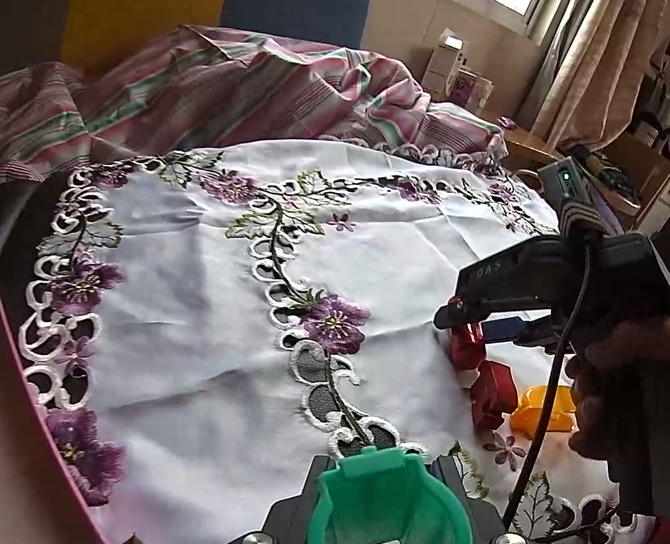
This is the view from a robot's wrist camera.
Query: Need depth of the point at <568, 148> from the camera.
A) 28 in
B) 13 in
C) 60 in
D) 129 in
Result: C) 60 in
Query: Can you tell if the point at <669, 85> is more than 40 in away from the camera?
A) No
B) Yes
Result: B) Yes
Query: Relative to the camera, is the point at <265, 213> nearer than the point at <650, 278>?
A) No
B) Yes
Result: A) No
Query: is the point at <651, 228> more distant from the lens than the point at <348, 455>
A) Yes
B) No
Result: A) Yes
